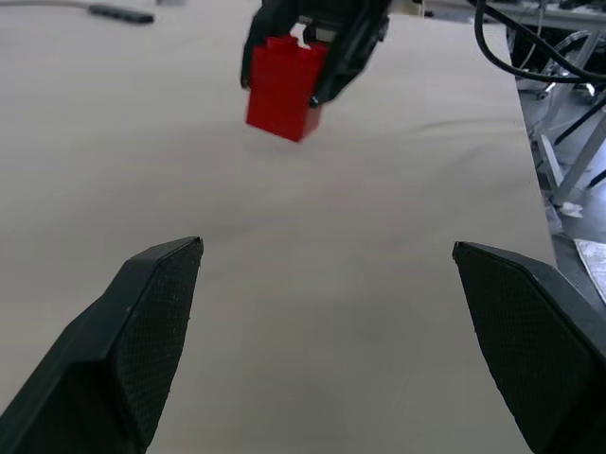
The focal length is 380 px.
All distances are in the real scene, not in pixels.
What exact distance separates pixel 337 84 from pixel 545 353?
0.174 metres

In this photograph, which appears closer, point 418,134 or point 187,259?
point 187,259

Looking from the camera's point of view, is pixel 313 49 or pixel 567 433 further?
pixel 313 49

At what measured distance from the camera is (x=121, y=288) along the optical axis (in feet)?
0.222

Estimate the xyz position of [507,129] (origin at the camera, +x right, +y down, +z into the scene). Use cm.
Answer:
(17.2, -8.4, 31.2)

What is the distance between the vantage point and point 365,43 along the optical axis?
8.14 inches

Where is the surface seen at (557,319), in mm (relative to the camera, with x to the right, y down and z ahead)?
(44, 16, 64)

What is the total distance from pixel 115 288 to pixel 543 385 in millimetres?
79

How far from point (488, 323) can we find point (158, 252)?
0.076 m

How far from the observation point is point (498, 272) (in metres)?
0.081

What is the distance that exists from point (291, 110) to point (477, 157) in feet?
0.512

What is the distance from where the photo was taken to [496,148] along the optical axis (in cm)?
28.6

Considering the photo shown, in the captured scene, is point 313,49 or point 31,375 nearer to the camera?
point 31,375

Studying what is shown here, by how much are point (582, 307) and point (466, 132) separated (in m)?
0.271

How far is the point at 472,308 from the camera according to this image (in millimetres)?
93

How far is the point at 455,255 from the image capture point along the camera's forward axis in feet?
0.331

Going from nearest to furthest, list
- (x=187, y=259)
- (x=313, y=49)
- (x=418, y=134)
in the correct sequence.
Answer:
(x=187, y=259) < (x=313, y=49) < (x=418, y=134)

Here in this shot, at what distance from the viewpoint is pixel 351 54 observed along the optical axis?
20.0cm

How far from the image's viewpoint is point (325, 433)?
10.7 cm

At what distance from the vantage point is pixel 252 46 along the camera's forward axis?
7.78 inches

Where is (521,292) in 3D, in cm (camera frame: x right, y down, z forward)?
(4.4, 1.3, 7.4)

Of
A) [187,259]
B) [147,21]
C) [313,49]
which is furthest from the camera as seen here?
[147,21]
